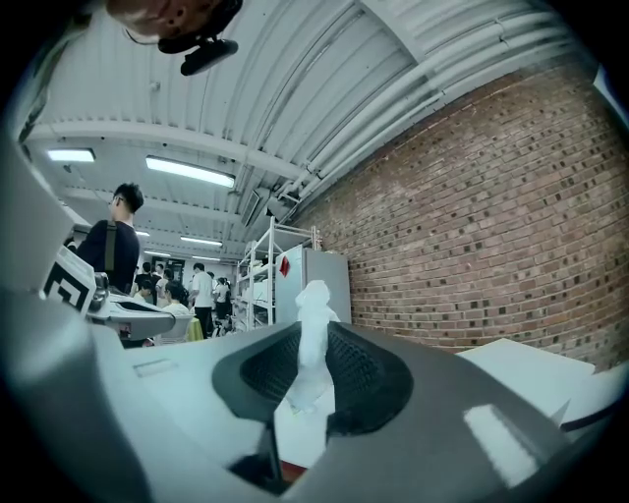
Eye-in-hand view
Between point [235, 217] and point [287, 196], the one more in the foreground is point [287, 196].
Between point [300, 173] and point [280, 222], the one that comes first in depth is point [300, 173].
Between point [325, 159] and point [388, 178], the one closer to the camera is point [388, 178].
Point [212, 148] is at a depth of 1.32 m.
